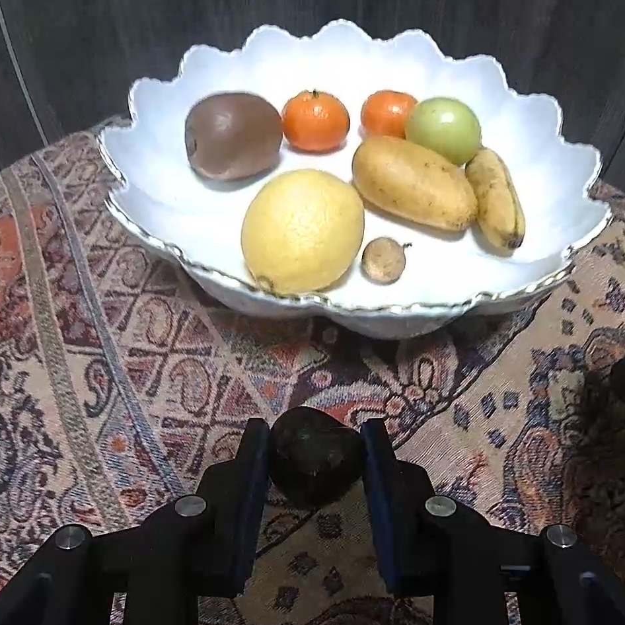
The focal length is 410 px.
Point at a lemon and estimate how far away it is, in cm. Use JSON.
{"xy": [303, 232], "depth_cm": 16.1}
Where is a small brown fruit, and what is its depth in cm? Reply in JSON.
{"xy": [384, 260], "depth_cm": 19.1}
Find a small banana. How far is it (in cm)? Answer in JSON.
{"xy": [498, 199], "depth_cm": 19.8}
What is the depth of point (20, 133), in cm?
30.2
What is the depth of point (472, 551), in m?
0.06
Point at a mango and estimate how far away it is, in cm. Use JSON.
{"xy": [415, 183], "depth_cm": 20.1}
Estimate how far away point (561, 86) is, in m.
0.31
